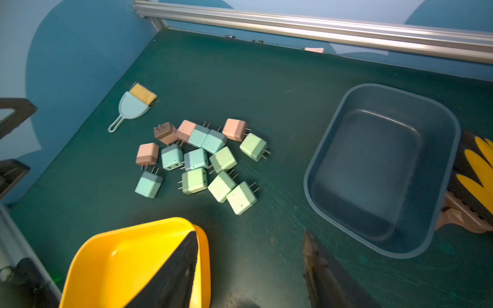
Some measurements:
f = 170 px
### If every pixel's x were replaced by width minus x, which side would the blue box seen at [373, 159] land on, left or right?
left

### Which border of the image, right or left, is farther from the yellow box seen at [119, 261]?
right

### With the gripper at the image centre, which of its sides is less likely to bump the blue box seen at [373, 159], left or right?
left

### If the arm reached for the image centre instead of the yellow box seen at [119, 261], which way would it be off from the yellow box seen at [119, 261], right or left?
right

